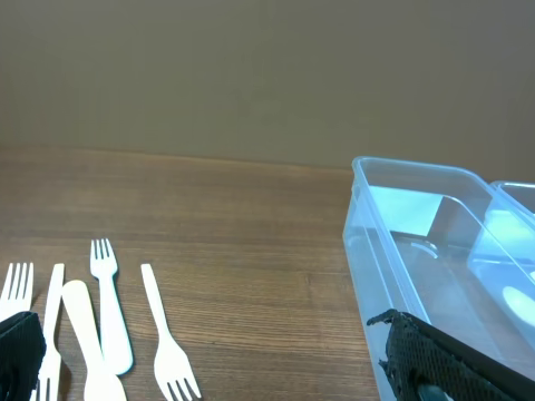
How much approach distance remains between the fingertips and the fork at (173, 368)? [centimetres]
Approx. 11.6 cm
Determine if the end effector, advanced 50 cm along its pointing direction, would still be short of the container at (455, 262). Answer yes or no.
No
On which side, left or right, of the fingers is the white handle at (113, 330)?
Left
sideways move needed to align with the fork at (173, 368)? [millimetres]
Left 32 mm
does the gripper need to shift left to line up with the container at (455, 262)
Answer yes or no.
No
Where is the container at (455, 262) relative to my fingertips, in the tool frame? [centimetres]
Right 27.1 cm, down 16.9 cm, forward 26.6 cm
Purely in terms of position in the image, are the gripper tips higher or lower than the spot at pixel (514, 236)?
Lower
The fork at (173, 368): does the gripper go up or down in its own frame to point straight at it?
Down
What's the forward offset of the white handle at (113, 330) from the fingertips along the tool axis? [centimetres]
Approx. 14.6 cm
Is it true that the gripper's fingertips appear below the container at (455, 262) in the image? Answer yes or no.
Yes
